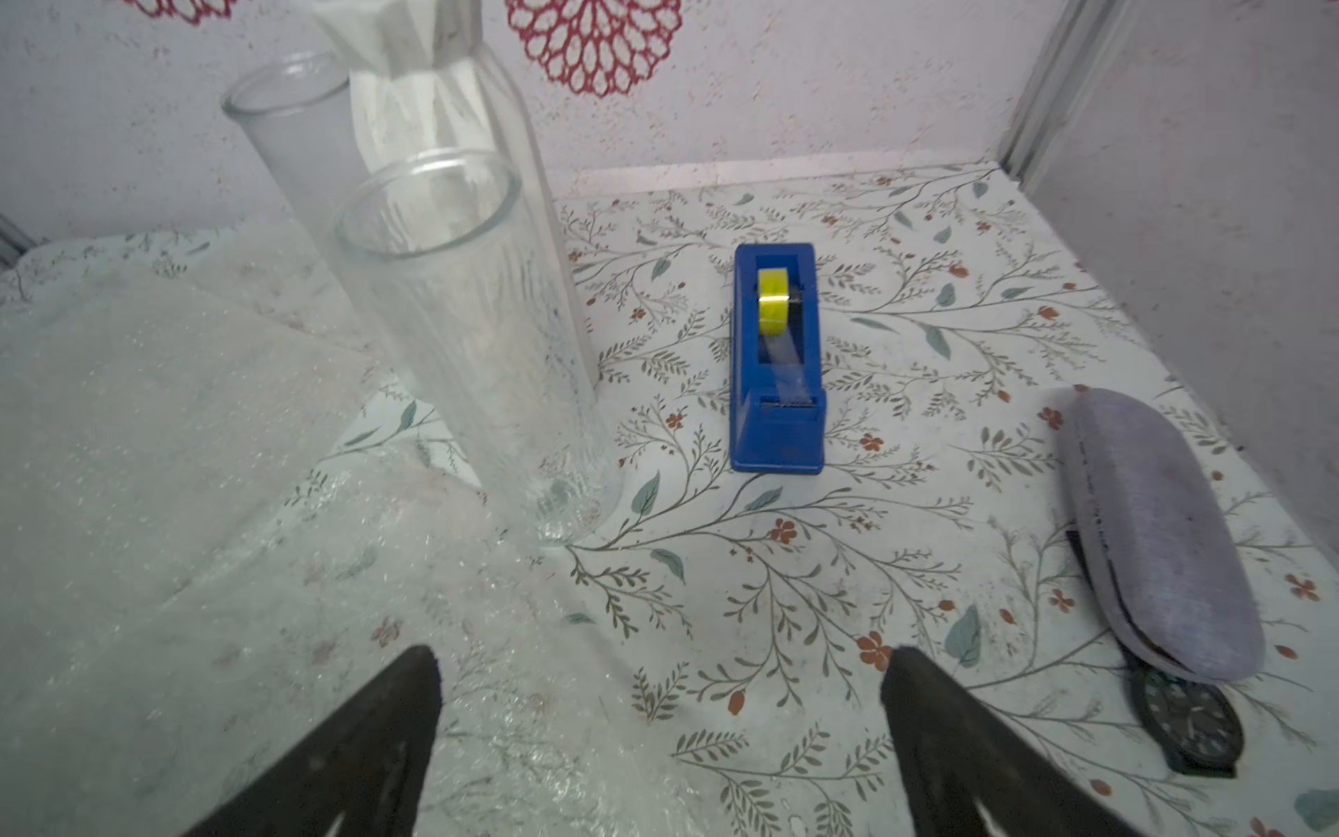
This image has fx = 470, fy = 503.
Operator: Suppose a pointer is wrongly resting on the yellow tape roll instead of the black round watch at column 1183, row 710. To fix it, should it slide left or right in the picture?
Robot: Right.
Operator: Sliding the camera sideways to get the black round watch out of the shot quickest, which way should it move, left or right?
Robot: Left.
